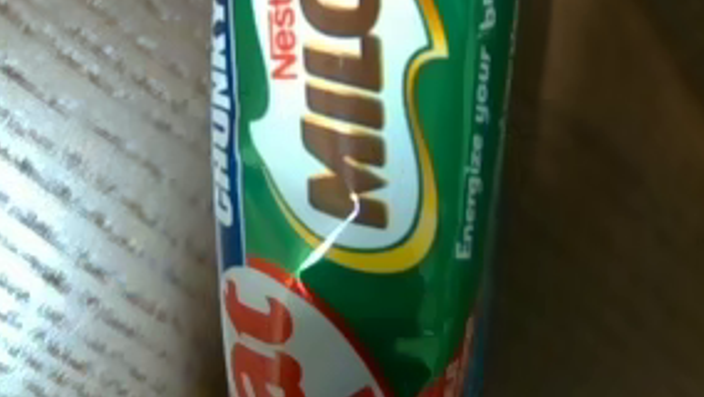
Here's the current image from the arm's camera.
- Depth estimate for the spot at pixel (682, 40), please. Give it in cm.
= 8.8
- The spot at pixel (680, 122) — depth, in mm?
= 90
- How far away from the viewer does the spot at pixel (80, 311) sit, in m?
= 0.091
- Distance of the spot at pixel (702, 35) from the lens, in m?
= 0.088
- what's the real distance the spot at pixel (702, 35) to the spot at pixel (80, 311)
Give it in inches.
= 3.0
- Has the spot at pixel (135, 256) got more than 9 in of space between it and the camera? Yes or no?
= No.
